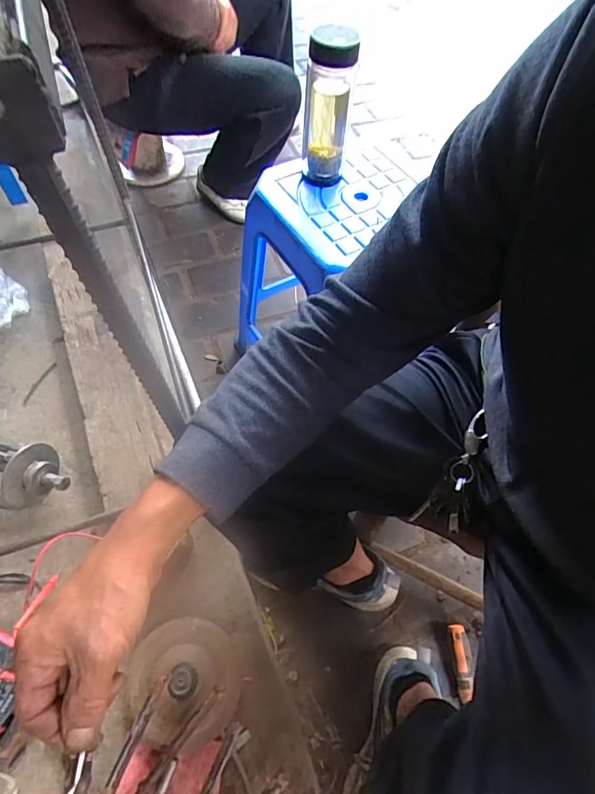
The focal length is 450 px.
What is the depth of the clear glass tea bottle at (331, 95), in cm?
59.3
